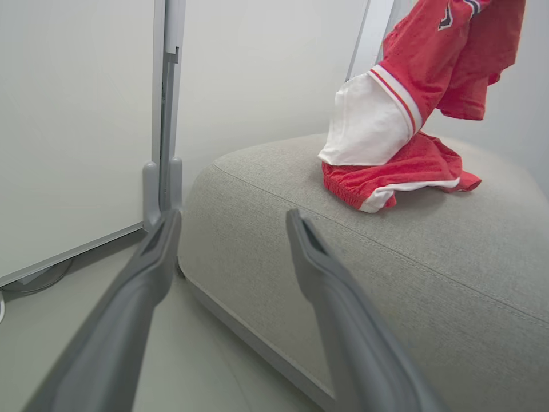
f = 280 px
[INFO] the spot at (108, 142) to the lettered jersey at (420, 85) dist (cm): 54.0
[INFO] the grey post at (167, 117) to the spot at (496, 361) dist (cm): 67.6
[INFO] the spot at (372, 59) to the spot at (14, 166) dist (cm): 139.7
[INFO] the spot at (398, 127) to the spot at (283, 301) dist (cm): 25.8
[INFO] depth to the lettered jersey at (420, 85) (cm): 32.6
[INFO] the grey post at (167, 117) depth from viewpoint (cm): 62.9
